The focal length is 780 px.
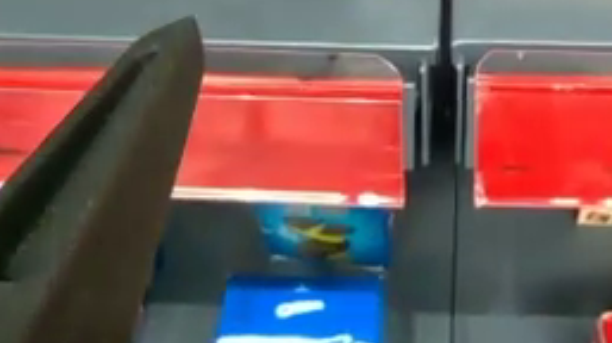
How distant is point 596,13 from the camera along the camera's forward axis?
20.6cm

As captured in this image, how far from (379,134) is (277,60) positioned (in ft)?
0.115

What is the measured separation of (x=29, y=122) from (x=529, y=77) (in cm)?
14.2

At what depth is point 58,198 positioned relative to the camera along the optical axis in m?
0.093

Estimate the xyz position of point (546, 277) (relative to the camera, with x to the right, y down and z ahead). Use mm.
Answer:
(178, 79, 569)

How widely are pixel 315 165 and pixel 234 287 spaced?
26.3cm

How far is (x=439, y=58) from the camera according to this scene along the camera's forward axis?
21.6 centimetres

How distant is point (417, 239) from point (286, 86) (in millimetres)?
404

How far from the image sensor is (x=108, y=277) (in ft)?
0.311

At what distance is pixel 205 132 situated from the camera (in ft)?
0.752

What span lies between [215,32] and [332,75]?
0.119 ft

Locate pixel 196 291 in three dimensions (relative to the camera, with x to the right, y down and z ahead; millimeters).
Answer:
(-77, 86, 613)

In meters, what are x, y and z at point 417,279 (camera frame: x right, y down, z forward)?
(0.084, 0.080, 0.588)

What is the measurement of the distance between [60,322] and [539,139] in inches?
6.00

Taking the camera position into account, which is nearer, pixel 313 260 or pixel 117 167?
pixel 117 167

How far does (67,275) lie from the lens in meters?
0.085

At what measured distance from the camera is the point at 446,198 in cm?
61.4

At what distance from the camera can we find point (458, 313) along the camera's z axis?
1.872 feet

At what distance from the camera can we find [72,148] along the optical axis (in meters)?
0.097
